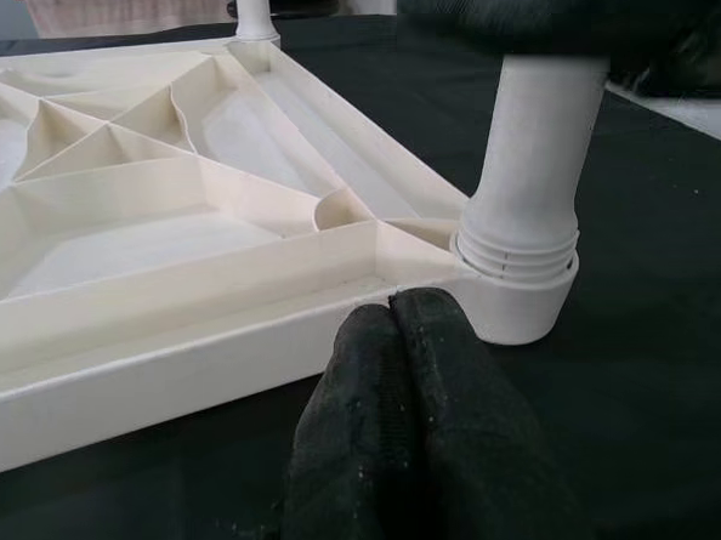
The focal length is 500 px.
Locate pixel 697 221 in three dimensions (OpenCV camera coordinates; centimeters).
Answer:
(20.3, -2.9, 29.7)

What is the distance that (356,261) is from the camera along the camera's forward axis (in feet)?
0.714

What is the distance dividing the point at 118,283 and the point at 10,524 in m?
0.082

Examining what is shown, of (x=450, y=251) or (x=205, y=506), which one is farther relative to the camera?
(x=450, y=251)

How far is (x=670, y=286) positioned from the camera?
246 mm

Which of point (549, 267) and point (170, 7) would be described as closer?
point (549, 267)

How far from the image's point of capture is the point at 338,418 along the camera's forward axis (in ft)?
0.205

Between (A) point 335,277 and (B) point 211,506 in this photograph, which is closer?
(B) point 211,506

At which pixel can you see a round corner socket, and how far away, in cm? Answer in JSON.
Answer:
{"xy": [516, 291], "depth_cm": 19.3}

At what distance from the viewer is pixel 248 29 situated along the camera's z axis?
511 millimetres

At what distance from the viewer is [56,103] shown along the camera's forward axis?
0.330m

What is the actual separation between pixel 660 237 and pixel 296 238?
0.703 feet

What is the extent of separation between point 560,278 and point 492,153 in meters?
0.057

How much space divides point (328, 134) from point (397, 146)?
92 millimetres

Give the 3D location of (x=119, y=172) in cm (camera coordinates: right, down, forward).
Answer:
(-12.6, -5.1, 25.9)

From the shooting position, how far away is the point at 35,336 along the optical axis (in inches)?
7.23

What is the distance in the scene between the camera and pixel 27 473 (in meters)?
0.171

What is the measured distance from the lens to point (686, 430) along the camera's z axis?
0.181 metres
